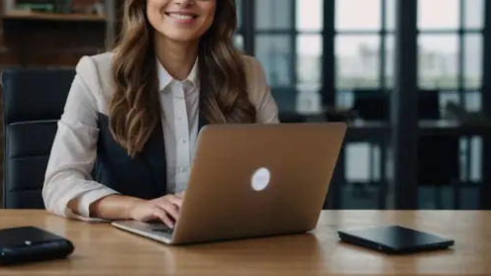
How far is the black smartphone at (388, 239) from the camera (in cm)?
141.2
